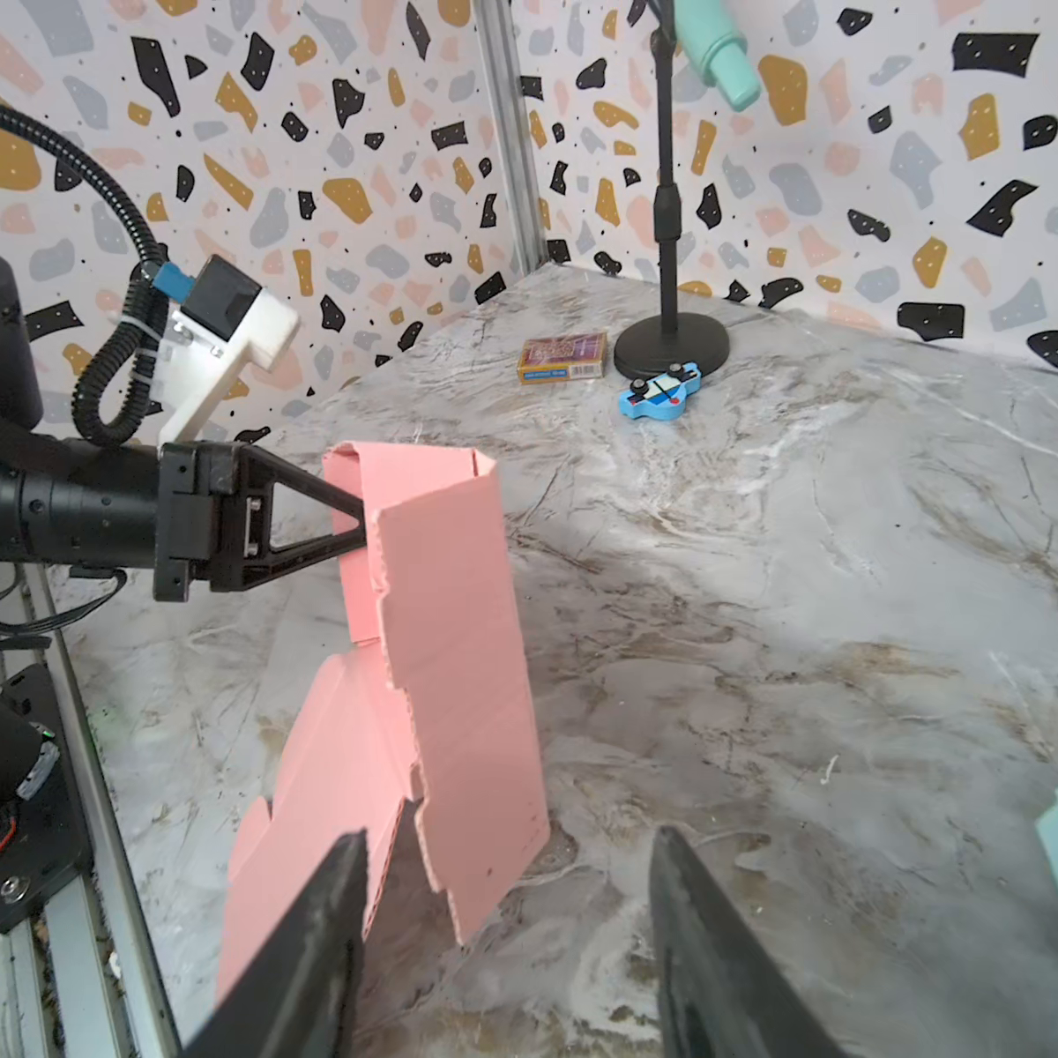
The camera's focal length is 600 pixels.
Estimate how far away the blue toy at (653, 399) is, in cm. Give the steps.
Actual size ≈ 7.8 cm
Edge pixels: (621, 412), (700, 381)
Size in pixels = √((700 − 621)² + (412 − 381)²) = 85 px
Depth = focal length × actual size / size in pixels = 600 × 7.8 / 85 = 55.1 cm
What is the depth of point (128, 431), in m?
0.278
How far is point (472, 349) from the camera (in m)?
0.712
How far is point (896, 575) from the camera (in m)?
0.375
